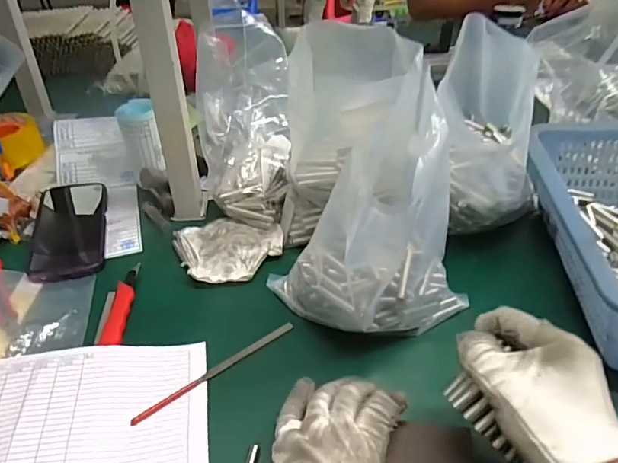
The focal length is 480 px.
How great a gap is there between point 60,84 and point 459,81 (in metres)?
0.898

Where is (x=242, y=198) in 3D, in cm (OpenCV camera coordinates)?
(-8.0, -4.0, 57.2)

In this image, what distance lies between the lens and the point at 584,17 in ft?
2.422

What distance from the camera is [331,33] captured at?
0.462m

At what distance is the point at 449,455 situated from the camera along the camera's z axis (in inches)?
12.66

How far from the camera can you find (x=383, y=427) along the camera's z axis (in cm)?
30.9

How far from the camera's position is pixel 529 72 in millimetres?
458

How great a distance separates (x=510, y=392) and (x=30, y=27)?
3.843ft

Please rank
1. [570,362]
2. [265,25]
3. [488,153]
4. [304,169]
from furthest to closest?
1. [265,25]
2. [304,169]
3. [488,153]
4. [570,362]

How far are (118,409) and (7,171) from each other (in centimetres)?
47.9

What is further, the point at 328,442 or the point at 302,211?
the point at 302,211

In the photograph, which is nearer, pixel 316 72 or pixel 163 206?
pixel 316 72

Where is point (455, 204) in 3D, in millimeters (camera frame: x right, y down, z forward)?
(149, -28, 505)

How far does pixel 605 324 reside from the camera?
0.392m

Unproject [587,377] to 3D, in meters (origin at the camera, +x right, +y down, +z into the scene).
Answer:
(0.145, 0.077, 0.264)

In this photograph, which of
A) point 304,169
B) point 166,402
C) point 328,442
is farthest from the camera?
point 304,169

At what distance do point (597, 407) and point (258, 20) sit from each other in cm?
52.1

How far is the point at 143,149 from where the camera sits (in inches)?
23.60

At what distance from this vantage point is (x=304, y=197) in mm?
537

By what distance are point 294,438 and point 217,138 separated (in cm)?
38.8

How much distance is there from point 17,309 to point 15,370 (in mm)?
89

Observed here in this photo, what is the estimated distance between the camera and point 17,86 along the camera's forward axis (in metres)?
0.805

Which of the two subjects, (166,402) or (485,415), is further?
(166,402)
